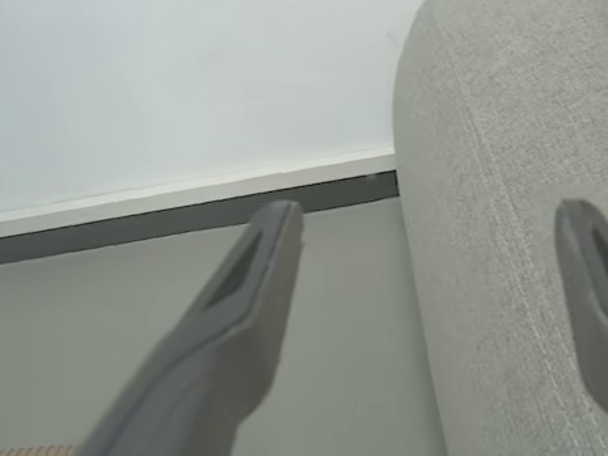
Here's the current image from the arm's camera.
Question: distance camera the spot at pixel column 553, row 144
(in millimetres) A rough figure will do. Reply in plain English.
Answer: In this image, the depth of the spot at pixel column 553, row 144 is roughly 256 mm.

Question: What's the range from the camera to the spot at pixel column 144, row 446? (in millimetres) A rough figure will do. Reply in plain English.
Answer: From the viewpoint of this photo, the spot at pixel column 144, row 446 is 71 mm away.

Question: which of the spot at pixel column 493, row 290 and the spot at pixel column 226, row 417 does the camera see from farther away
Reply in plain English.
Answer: Comparing the spot at pixel column 493, row 290 with the spot at pixel column 226, row 417, the object at greater depth is the spot at pixel column 493, row 290.

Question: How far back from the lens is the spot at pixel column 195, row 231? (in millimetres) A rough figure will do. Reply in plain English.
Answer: Measured from the camera, the spot at pixel column 195, row 231 is 790 mm away.

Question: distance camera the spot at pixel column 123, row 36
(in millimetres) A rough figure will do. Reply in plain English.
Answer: The spot at pixel column 123, row 36 sits 633 mm from the camera.

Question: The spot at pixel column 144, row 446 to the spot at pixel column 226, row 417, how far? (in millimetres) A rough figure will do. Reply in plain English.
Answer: The Euclidean distance from the spot at pixel column 144, row 446 to the spot at pixel column 226, row 417 measures 16 mm.

